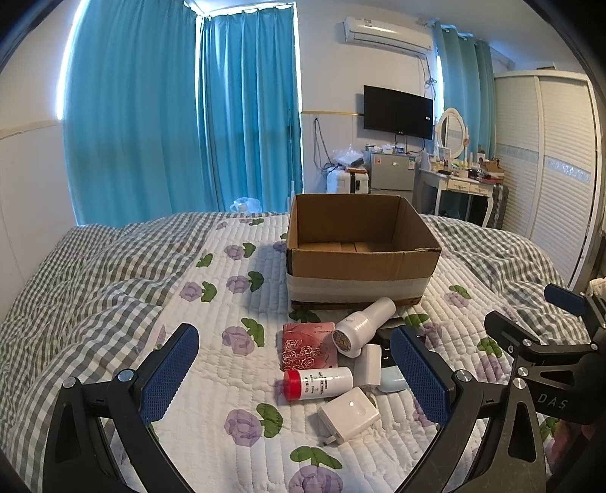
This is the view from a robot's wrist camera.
The red-capped white bottle located at x=318, y=384 is at a depth of 22 cm.
From where the picture was taken, the red patterned card located at x=309, y=349 is about 27 cm away.
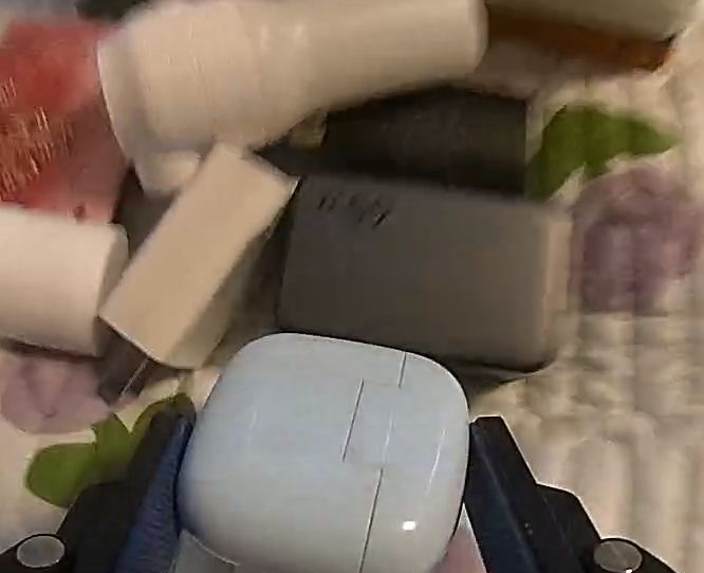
The earbud case located at x=323, y=463 is at a depth of 10 cm.
From where the picture was taken, the point at x=86, y=522 is about 8 cm away.
